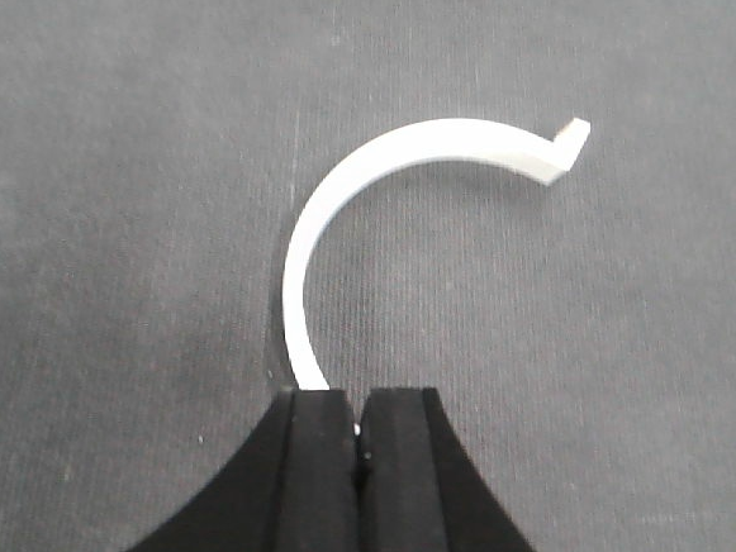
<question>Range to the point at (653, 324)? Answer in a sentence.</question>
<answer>Its depth is about 28.3 cm.</answer>
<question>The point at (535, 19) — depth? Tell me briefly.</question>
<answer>Approximately 32.4 cm.</answer>
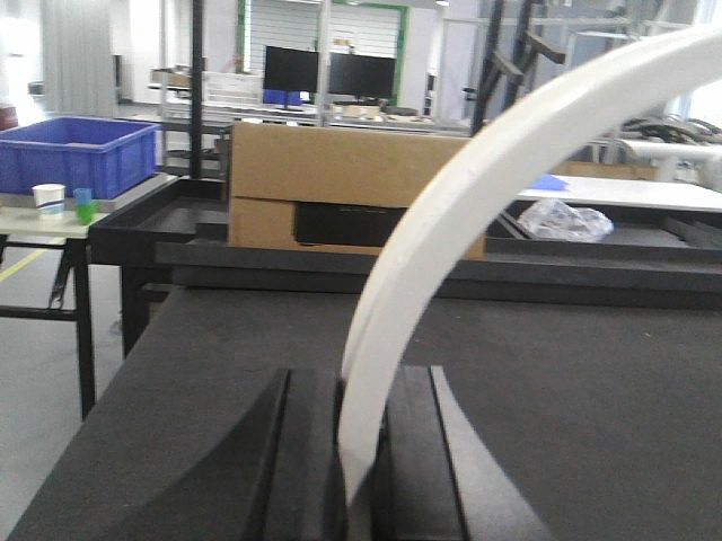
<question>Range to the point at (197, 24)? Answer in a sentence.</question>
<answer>Its depth is about 173.0 cm.</answer>
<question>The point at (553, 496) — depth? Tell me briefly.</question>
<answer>Approximately 55.7 cm.</answer>
